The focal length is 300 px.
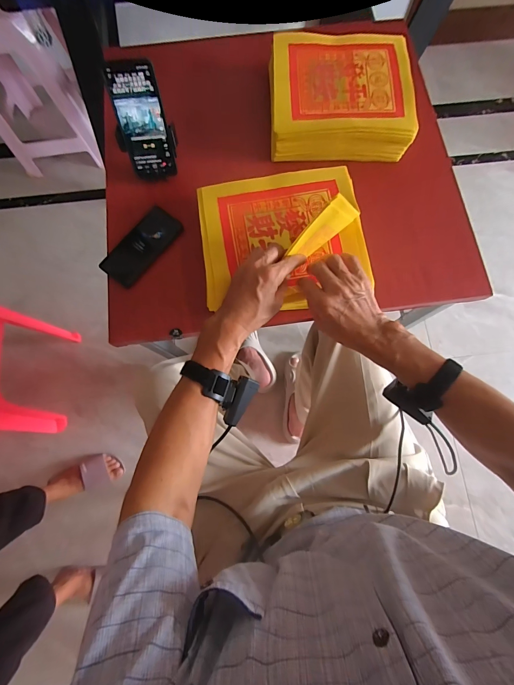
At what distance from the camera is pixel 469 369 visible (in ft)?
3.523

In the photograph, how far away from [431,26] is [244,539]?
1.189 m

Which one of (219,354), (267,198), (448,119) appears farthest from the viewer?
(448,119)

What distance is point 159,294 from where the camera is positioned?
552 millimetres

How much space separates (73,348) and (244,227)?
856 mm

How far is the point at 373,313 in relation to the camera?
0.421 meters

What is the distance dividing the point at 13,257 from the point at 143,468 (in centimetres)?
120.7

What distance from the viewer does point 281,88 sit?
559mm

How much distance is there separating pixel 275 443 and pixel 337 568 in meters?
0.746

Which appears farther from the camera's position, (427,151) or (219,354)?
(427,151)

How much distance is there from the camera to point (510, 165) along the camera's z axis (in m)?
1.272

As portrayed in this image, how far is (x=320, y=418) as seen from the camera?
564mm

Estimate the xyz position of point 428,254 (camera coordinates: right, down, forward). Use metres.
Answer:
(0.321, -0.166, 0.571)

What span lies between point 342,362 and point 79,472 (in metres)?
0.872

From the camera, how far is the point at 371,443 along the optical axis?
0.518 meters

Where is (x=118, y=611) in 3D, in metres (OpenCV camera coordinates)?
(-0.108, 0.209, 0.237)

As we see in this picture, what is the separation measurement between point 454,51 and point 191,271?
172.8cm

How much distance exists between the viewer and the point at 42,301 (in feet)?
3.634

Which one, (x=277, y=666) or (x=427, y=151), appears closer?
(x=277, y=666)

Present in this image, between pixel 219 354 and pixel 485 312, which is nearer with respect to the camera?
pixel 219 354

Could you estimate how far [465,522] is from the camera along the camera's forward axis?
95.2 cm

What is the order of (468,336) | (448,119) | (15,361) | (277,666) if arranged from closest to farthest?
(277,666)
(15,361)
(468,336)
(448,119)

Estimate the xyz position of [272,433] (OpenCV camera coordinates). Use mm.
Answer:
(53, 302, 1014)
